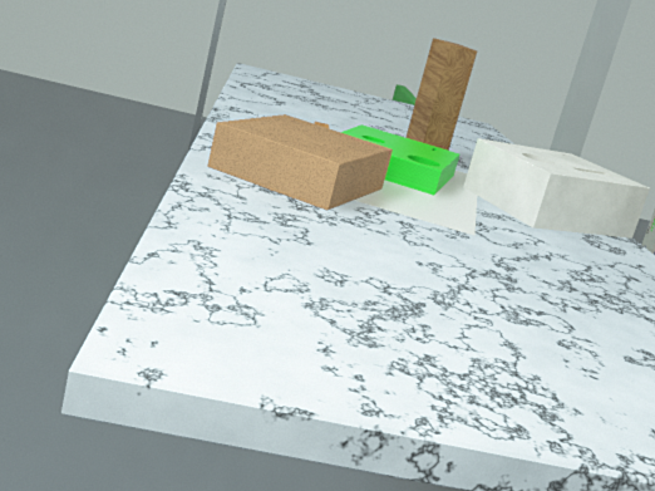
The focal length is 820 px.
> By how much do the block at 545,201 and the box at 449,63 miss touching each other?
4 inches
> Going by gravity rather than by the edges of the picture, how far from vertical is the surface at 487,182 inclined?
0 deg
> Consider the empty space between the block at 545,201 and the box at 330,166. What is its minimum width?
7 inches
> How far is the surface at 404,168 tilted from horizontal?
90 deg
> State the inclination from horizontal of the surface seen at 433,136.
90 deg
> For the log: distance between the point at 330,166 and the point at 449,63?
17 inches
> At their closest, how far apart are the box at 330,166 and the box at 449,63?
10 inches
